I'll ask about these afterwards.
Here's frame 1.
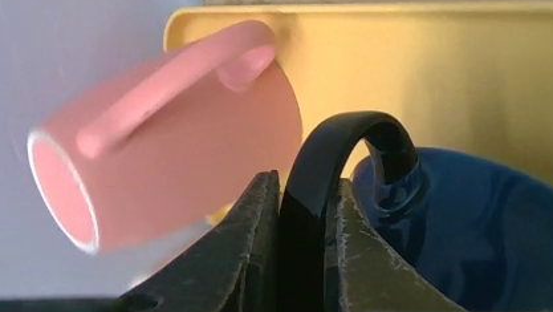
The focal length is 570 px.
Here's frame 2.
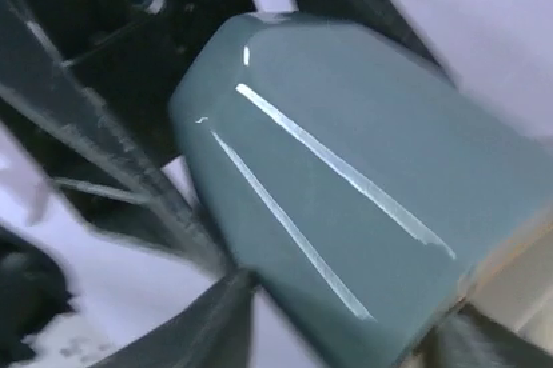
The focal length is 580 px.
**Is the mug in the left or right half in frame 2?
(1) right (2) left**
1

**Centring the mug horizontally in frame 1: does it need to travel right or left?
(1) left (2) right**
2

